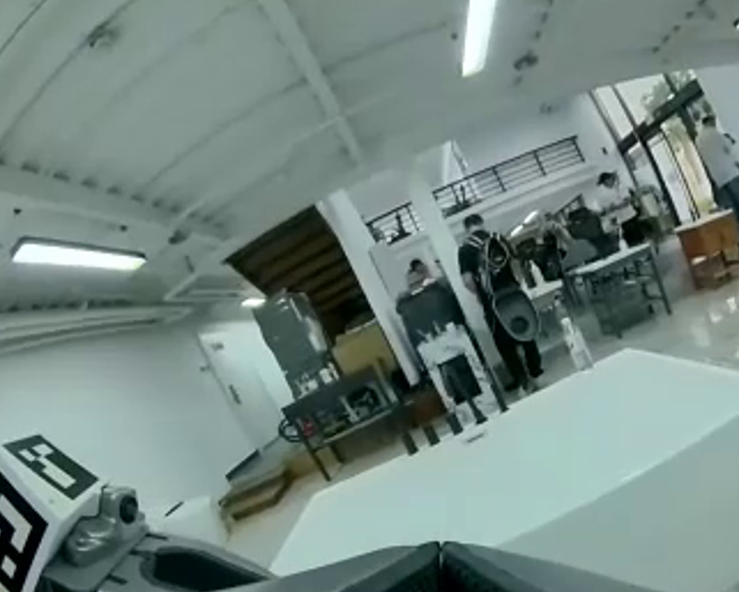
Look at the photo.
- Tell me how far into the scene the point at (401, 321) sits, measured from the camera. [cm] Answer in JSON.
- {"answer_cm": 381.5}
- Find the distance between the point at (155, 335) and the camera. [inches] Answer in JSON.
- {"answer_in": 177.3}
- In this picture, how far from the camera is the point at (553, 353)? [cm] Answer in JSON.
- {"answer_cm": 325.0}
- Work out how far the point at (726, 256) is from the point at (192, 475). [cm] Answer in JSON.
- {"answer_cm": 671.2}
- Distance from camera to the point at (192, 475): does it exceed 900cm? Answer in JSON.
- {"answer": false}
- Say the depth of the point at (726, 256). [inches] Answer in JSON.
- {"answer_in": 106.0}
